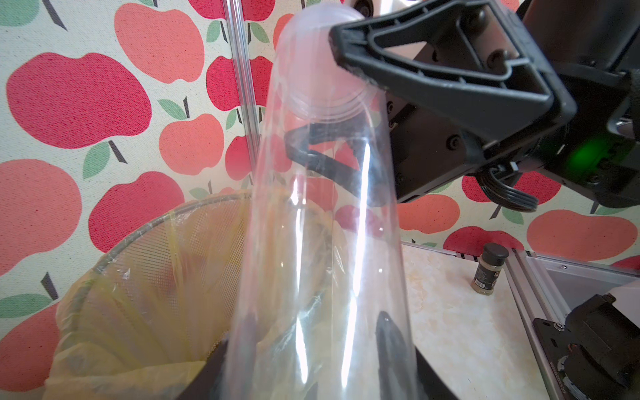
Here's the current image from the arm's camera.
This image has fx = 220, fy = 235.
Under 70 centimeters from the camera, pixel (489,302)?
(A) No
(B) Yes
B

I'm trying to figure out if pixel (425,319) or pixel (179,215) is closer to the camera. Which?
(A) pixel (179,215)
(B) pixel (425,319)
A

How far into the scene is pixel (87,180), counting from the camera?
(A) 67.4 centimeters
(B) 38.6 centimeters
B

